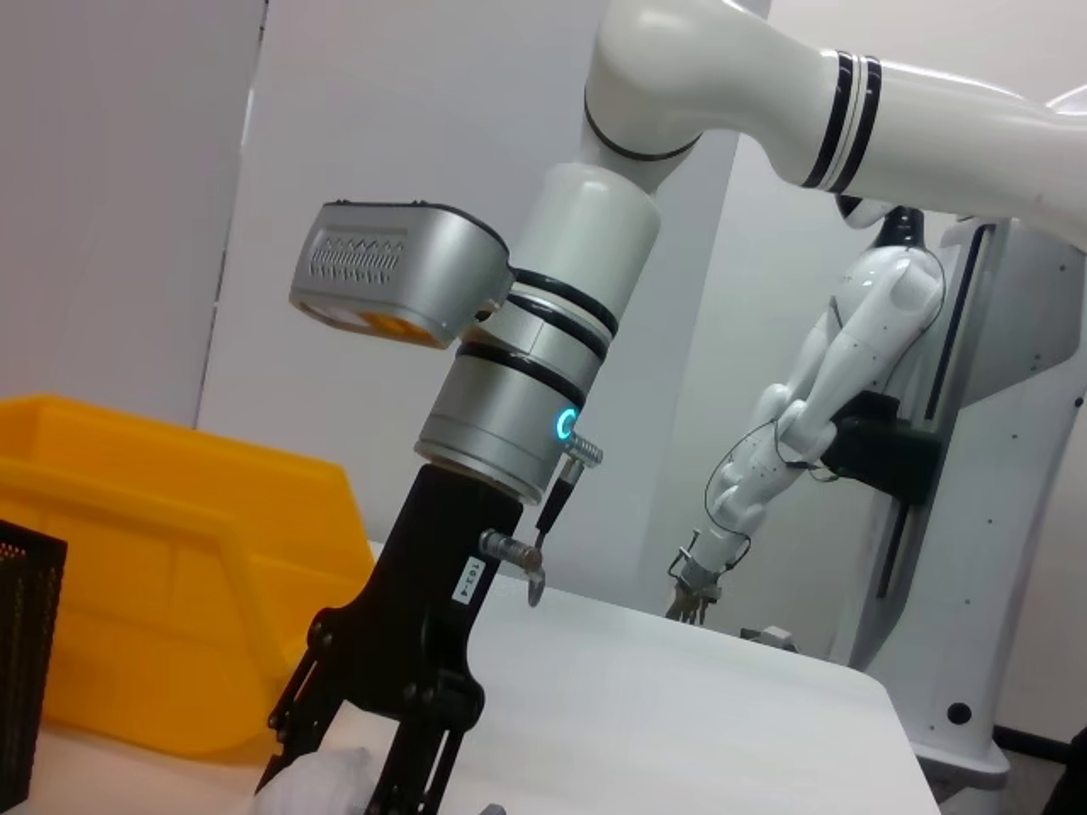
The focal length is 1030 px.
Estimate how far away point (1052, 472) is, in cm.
192.2
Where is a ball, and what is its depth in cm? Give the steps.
Position in the image: (330, 785)
Edges: (270, 781), (374, 781)
Size in pixels = 374 - 270 = 104 px
Physical size ~ 3.8 cm
Distance = focal length * physical size / size in pixels = 1030 * 3.8 / 104 = 37.6 cm
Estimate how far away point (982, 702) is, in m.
1.969
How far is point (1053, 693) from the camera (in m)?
2.860
